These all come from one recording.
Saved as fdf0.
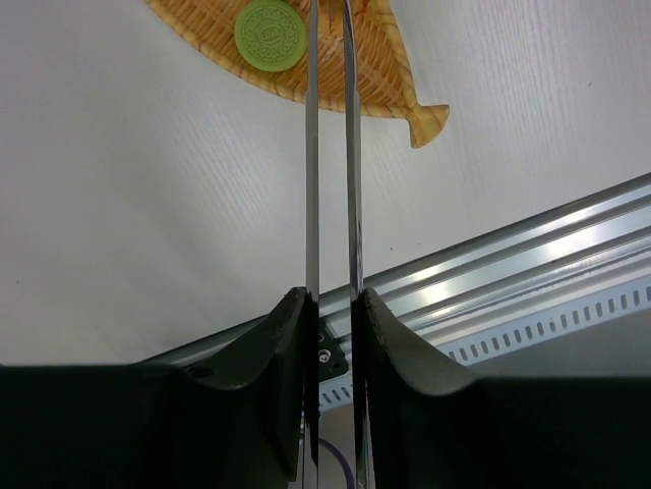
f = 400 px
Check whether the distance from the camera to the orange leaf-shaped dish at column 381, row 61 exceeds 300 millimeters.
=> No.
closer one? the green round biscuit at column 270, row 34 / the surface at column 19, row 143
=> green round biscuit at column 270, row 34
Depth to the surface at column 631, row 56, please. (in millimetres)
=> 272
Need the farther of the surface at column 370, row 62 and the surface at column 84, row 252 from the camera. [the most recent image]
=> surface at column 84, row 252
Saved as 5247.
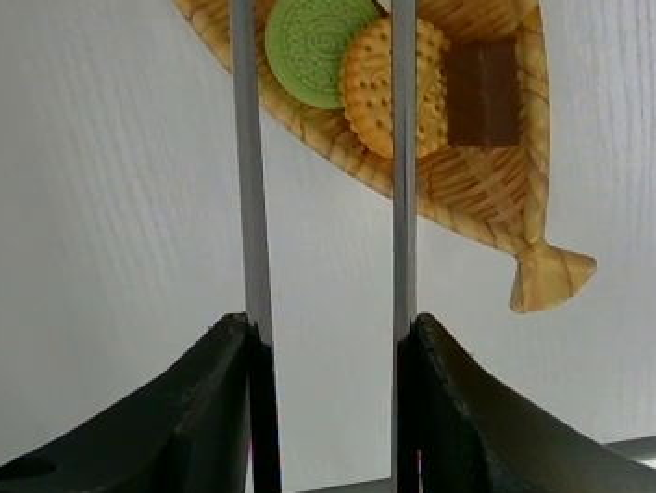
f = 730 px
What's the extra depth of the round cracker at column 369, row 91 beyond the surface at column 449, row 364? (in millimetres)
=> 125
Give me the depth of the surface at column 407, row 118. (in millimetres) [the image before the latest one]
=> 246
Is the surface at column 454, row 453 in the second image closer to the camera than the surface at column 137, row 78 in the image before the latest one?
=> Yes.
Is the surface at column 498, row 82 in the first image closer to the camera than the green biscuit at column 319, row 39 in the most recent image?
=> No.
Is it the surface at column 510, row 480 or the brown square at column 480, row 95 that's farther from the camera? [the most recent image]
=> brown square at column 480, row 95
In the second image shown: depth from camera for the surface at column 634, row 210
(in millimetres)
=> 292
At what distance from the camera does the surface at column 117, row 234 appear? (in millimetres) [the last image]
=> 301
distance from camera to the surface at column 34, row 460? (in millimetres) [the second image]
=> 77
